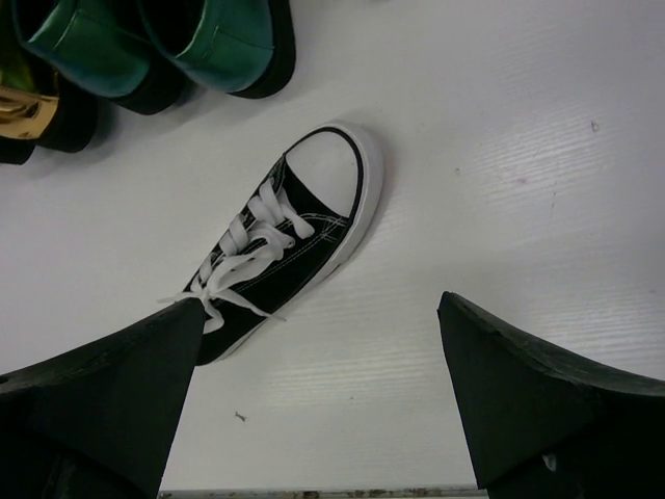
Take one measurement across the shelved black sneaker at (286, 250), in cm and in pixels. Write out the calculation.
Actual size ≈ 8.4 cm
Edge pixels: (239, 214), (323, 279)
Size in the image = √((323 − 239)² + (279 − 214)²) = 106 px
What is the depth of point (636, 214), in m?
0.27
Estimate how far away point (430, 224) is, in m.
0.31
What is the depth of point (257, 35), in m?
0.29
